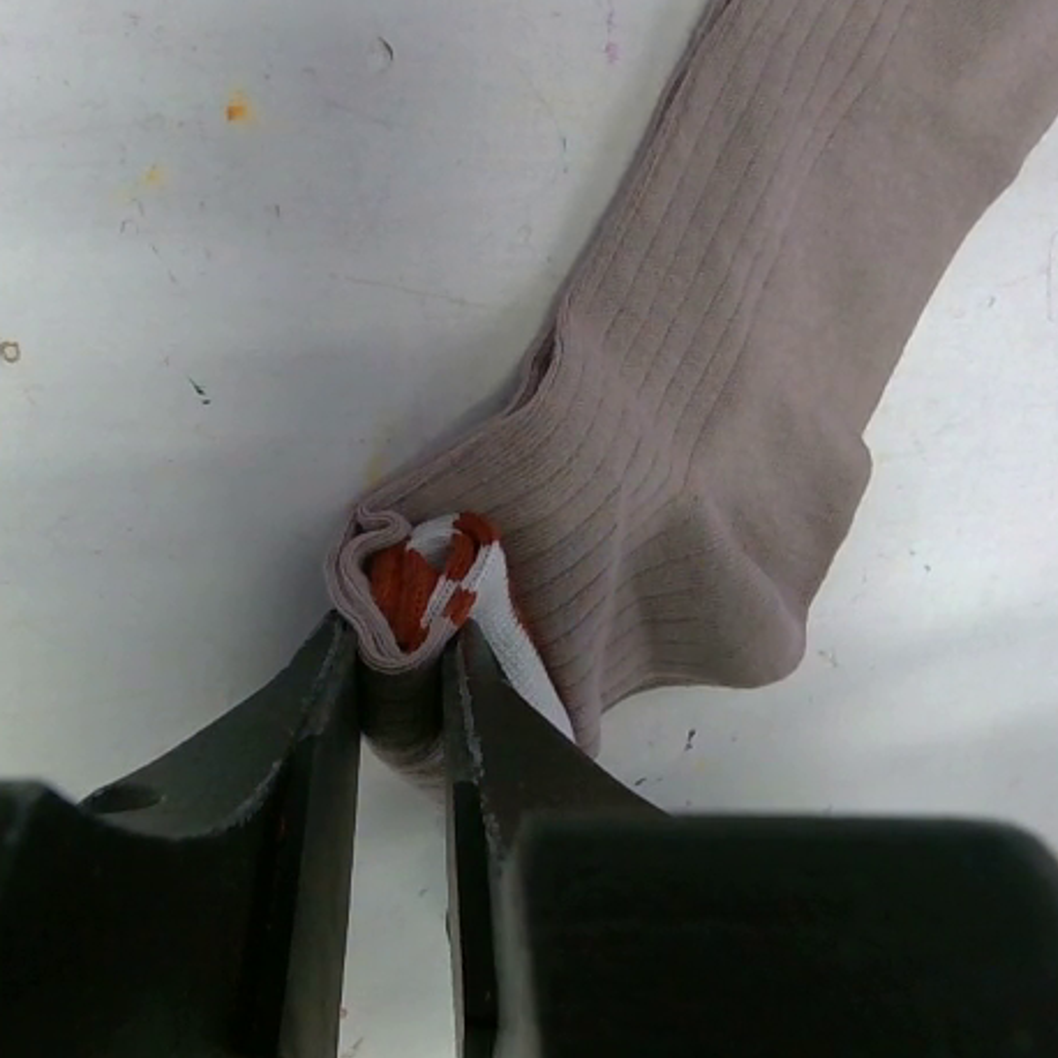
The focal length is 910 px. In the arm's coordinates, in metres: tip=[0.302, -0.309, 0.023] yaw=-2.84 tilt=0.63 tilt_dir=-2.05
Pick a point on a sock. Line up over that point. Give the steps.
Sock: at (668, 474)
Where the gripper would land: (406, 635)
Error right in the picture ≈ 0.059 m
Error up in the picture ≈ 0.015 m
Picture right, in the arm's axes = (cos(yaw), sin(yaw)) = (cos(-2.84), sin(-2.84)) = (-0.955, -0.297)
Picture up, in the arm's axes = (-sin(yaw), cos(yaw)) = (0.297, -0.955)
Move = error right · picture right + error up · picture up = 0.059 · (-0.955, -0.297) + 0.015 · (0.297, -0.955) = (-0.052, -0.032) m
Target = tip + move = (0.302, -0.309) + (-0.052, -0.032) = (0.250, -0.341) m
Distance to move = √((-0.052)² + (-0.032)²) = 0.061 m
Lined up already (within 0.02 m)? 0.061 ≥ 0.02, so no
